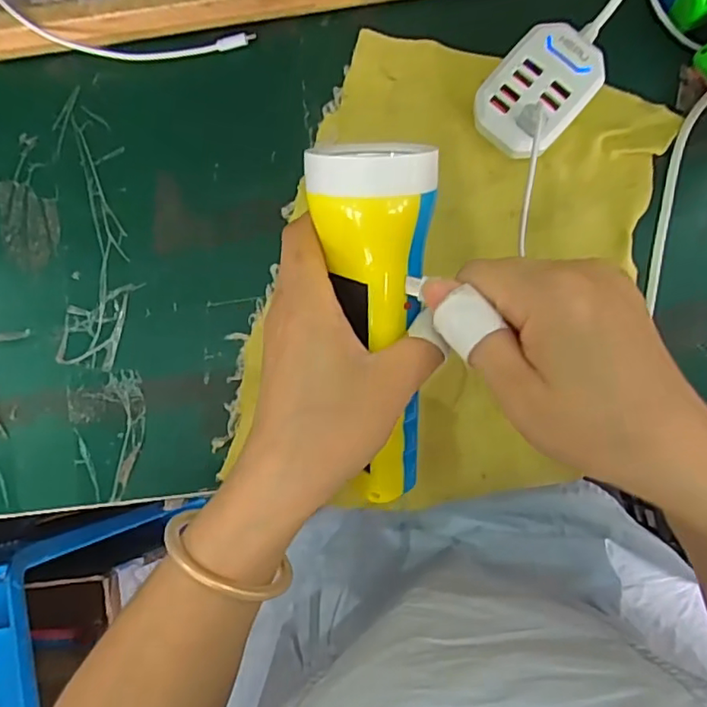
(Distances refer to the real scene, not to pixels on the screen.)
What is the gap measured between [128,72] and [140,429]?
0.755 feet

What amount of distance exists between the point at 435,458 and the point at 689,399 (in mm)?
167

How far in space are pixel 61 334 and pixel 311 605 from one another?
0.234 meters

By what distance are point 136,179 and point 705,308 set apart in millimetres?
360

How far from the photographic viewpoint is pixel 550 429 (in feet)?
0.662

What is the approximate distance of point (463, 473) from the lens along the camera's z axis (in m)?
0.349

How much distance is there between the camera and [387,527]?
1.456 feet

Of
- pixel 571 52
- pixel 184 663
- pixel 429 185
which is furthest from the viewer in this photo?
pixel 571 52

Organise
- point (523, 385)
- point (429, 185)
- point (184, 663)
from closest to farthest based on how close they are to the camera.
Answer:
point (523, 385) → point (429, 185) → point (184, 663)

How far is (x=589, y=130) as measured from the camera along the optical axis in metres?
0.353

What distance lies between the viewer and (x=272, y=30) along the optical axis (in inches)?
14.57

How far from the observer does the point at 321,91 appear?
368 millimetres

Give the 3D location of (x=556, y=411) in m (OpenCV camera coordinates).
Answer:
(0.069, 0.020, 0.198)

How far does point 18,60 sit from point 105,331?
7.43 inches

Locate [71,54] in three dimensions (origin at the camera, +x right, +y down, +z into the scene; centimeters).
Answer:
(-18.4, -19.5, 38.0)

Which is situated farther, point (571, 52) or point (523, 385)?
point (571, 52)

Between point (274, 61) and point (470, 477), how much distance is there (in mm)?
287

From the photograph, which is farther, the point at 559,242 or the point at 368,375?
the point at 559,242

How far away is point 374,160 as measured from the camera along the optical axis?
0.720ft

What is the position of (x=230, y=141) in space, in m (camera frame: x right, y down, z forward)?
(-0.078, -0.135, 0.371)

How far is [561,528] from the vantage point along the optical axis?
446 millimetres

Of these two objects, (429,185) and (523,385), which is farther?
(429,185)

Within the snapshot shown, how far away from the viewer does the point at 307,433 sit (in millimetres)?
230
